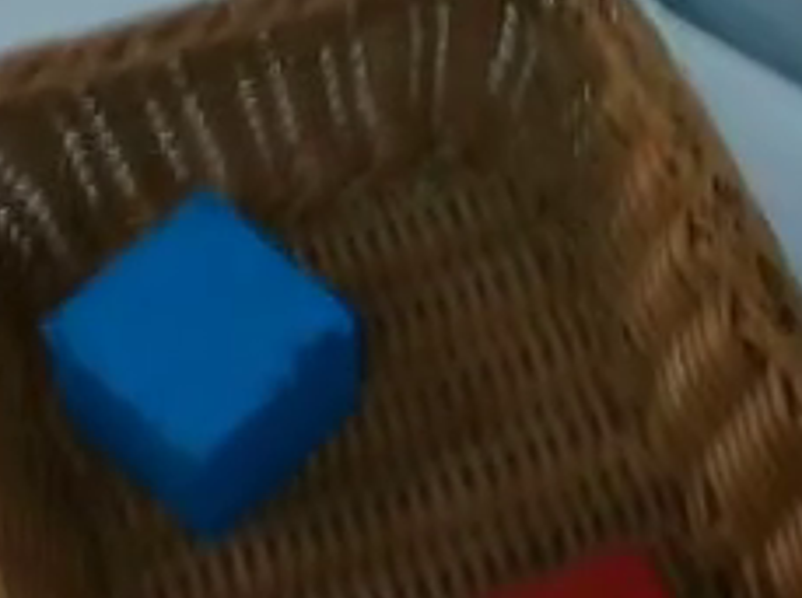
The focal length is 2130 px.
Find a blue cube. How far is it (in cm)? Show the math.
Location: (208, 358)
Edge pixels: (110, 266), (304, 459)
Apparent span = √((304 − 110)² + (459 − 266)²) = 274 px
Actual span ≈ 6.5 cm
Depth = focal length × actual span / apparent span = 2130 × 6.5 / 274 = 50.5 cm
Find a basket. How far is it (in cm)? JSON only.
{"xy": [457, 120], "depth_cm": 54.7}
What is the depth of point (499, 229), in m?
0.543
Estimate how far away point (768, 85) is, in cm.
58.6
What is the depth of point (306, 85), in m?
0.523
